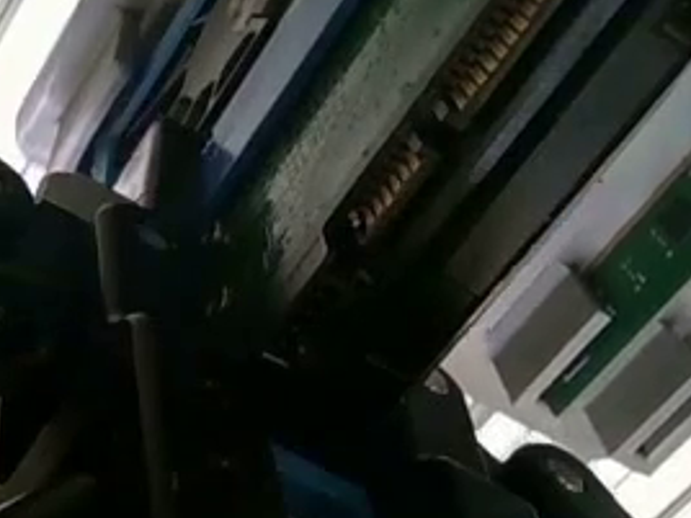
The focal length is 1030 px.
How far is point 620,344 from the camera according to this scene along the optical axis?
0.278m

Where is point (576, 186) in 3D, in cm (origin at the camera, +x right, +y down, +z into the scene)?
(2.3, -0.7, 11.0)

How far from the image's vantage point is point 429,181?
0.363ft

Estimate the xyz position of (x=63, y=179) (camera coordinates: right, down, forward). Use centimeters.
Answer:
(-3.7, -1.0, 12.9)

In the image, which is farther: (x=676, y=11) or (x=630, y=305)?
(x=630, y=305)

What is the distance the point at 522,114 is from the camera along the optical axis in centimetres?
10.7

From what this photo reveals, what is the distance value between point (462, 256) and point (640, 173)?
174 millimetres

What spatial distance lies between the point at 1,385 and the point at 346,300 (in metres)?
0.039

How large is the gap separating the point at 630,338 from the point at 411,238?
0.587ft

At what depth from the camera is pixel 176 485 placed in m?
0.081

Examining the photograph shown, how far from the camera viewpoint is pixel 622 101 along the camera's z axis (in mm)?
106

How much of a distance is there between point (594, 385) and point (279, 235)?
183mm

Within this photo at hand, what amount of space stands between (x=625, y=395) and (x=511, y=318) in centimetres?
4.0

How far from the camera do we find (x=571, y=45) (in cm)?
10.5

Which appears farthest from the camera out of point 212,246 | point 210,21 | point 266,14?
point 210,21

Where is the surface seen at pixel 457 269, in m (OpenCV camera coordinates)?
(0.012, 0.001, 0.114)

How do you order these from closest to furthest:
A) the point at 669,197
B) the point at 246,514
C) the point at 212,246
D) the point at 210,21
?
the point at 246,514
the point at 212,246
the point at 210,21
the point at 669,197

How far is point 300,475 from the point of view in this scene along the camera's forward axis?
10.9cm

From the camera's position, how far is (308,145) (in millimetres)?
126

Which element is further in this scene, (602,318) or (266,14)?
(602,318)

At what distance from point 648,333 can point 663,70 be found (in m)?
0.193

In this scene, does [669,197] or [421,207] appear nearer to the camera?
[421,207]

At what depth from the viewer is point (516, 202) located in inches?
4.37
